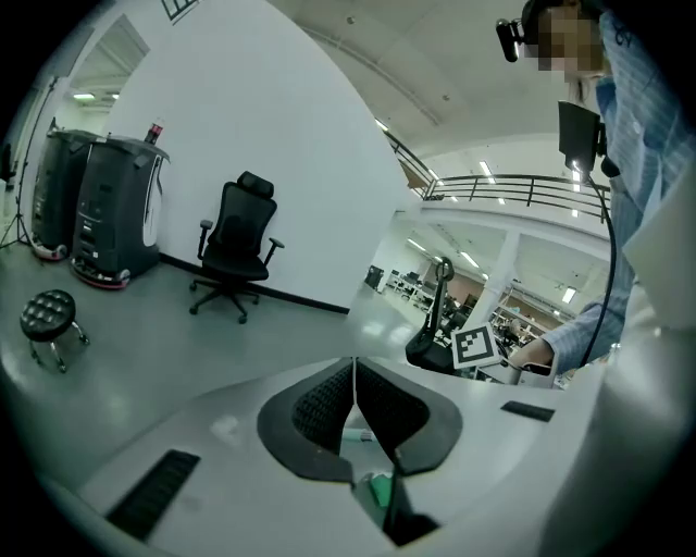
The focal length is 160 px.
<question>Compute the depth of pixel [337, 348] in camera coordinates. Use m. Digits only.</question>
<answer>1.5</answer>
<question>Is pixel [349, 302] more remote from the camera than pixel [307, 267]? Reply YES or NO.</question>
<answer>YES.</answer>
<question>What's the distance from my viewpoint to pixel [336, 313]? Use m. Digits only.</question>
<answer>2.2</answer>
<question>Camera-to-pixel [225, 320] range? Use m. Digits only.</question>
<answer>1.1</answer>
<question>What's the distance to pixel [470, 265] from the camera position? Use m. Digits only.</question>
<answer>4.8</answer>
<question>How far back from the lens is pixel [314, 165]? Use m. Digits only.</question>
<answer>1.4</answer>
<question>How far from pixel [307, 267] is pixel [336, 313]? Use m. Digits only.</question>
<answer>0.8</answer>
